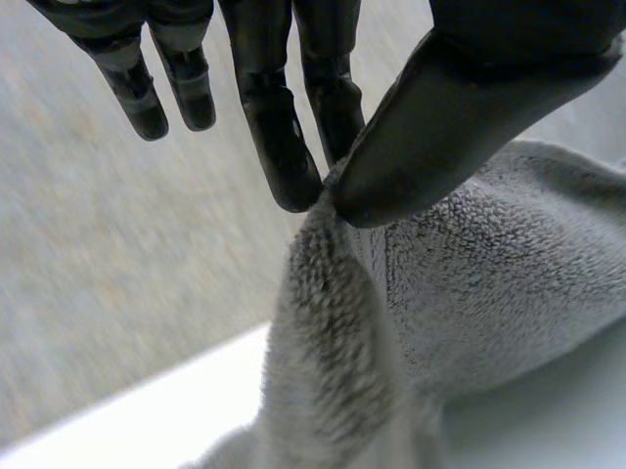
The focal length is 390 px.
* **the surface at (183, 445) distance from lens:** 15.5 inches
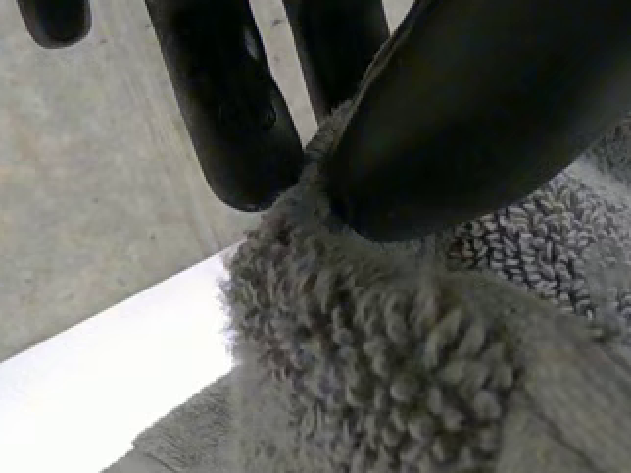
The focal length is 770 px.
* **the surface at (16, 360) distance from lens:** 23.7 inches
